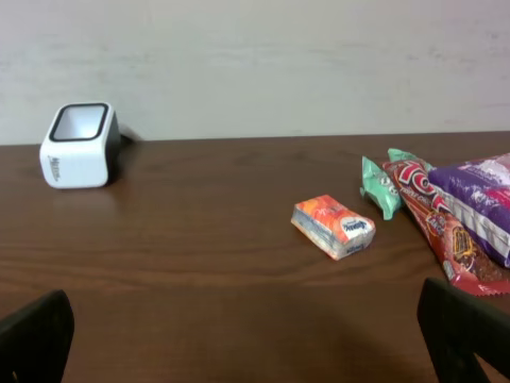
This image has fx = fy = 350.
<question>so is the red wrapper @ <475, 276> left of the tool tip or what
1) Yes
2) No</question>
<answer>2</answer>
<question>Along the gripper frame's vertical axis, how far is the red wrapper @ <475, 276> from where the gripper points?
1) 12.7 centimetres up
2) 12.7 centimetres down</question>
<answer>2</answer>
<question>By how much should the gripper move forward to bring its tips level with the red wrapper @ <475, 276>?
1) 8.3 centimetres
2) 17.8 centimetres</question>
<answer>2</answer>
